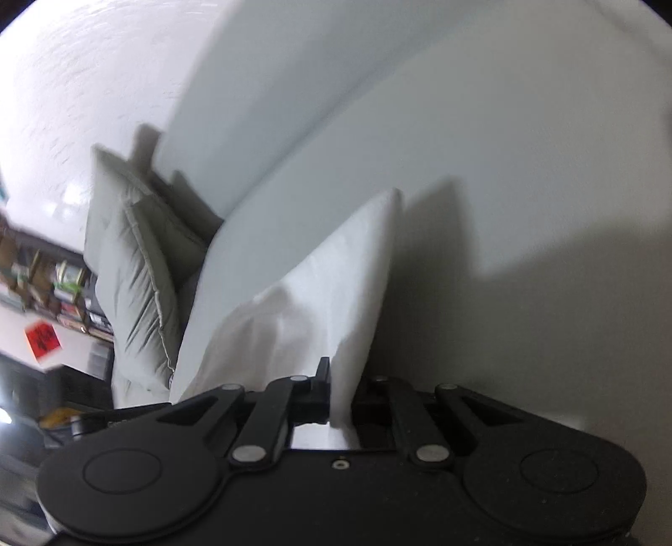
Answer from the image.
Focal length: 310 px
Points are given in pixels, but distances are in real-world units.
Checking: how far is the point at (315, 66) from the point at (266, 443)? Spell it out. four hundred seventy millimetres
Depth reading at the point at (581, 189)? Spell it out. one hundred six millimetres
Work out how far the point at (266, 443) is from the camera's viewpoint. Spell it out. sixty millimetres
From where this photo was taken, how far away is the point at (164, 249)? Spell it out. seven hundred five millimetres
Estimate depth: the point at (503, 104). Spell it out. one hundred sixty-two millimetres
I need the actual distance from the point at (164, 249) to the point at (503, 104), not the on-screen one. Spell it out. seven hundred eighty-one millimetres
How far is the point at (254, 253) located from the point at (581, 189)? Spell it out. three hundred seventy millimetres
distance from camera to the point at (254, 253)? Spell it out. four hundred millimetres
